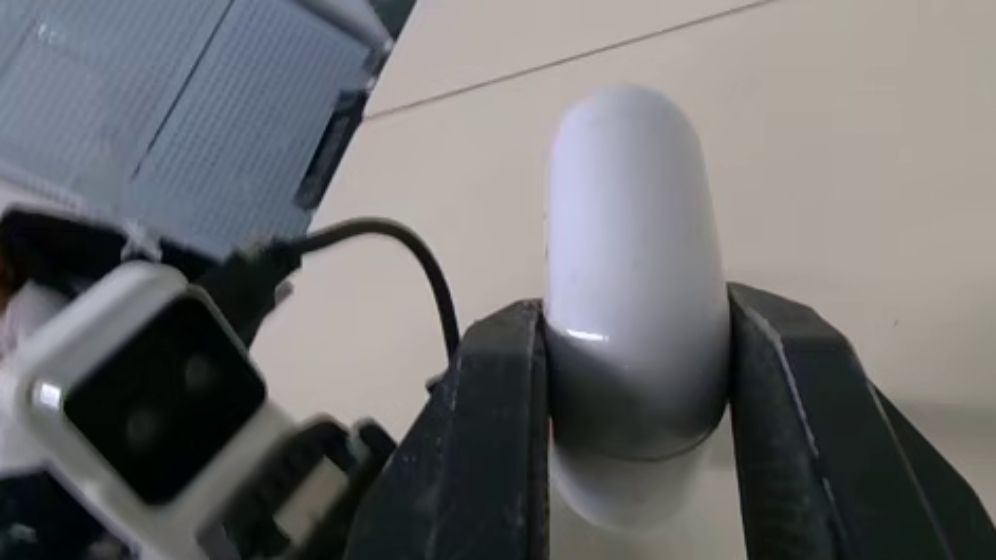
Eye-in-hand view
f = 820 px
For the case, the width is 20 mm.
